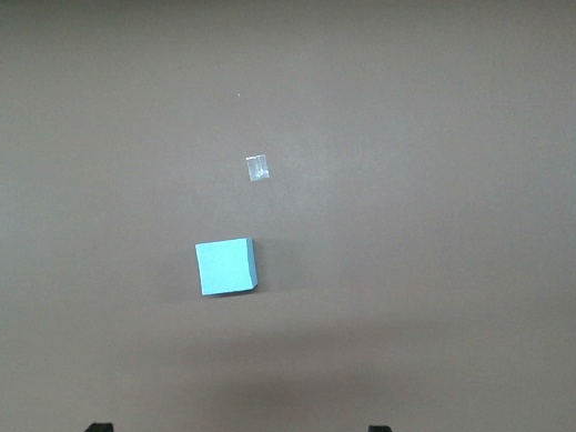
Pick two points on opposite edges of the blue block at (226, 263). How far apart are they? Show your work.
Physical size ≈ 6.3 cm
Edges: (223, 240), (230, 293)
Size in the image = √((230 - 223)² + (293 - 240)²) = 53 px
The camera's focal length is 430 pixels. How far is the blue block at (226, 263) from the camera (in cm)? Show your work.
Depth = focal length × physical size / size in the image = 430 × 6.3 / 53 = 51.1 cm
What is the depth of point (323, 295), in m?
0.55
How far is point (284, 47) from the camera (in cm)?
52.7
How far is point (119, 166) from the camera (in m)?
0.55
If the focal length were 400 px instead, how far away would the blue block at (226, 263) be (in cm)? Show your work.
Depth = focal length × physical size / size in the image = 400 × 6.3 / 53 = 47.5 cm
